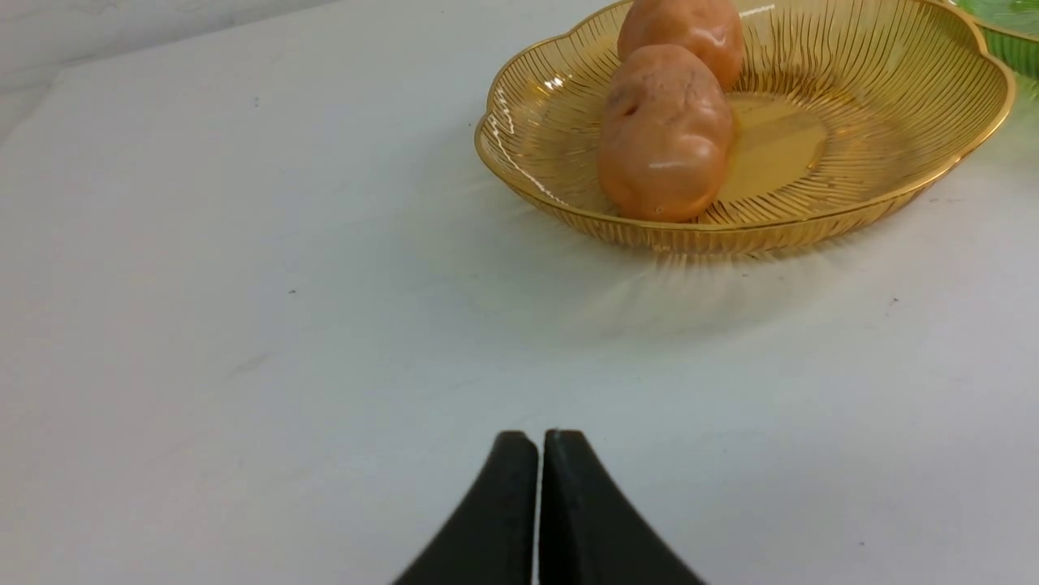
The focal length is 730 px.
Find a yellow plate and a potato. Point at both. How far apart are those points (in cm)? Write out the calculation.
Yellow plate: pixel (871, 96), depth ~ 38.1 cm
Potato: pixel (666, 139), depth ~ 30.0 cm
Offset in the image plane ~ 12.8 cm
Depth offset = 38.1 - 30.0 = 8.1 cm
Total distance = sqrt(offset in the image plane**2 + depth offset**2) = sqrt(12.8**2 + 8.1**2) = 15.1 cm
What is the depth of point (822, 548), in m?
0.230
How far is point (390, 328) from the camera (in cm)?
34.1
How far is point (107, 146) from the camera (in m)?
0.535
